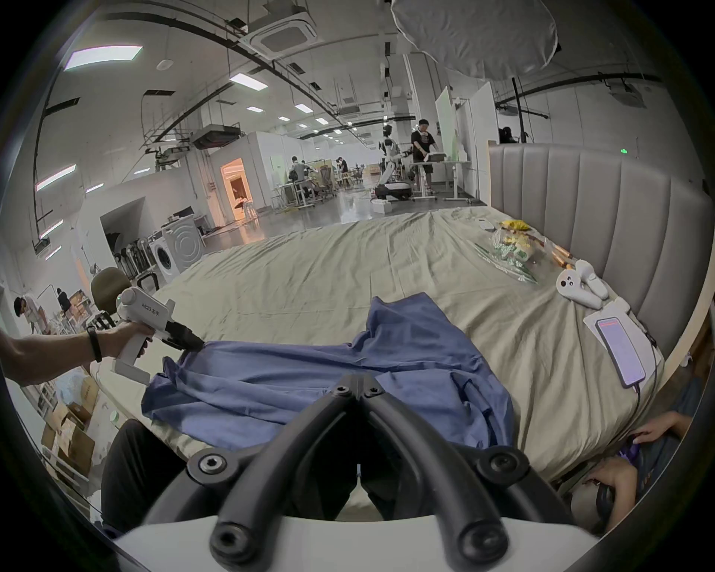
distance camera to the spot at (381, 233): 81.8 centimetres
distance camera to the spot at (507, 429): 16.0 centimetres
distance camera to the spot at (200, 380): 30.0 centimetres
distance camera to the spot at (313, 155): 562.0 centimetres
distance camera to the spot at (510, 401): 19.2 centimetres
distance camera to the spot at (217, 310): 54.5 centimetres
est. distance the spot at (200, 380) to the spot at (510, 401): 49.9 centimetres
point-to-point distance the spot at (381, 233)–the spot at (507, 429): 75.7 centimetres
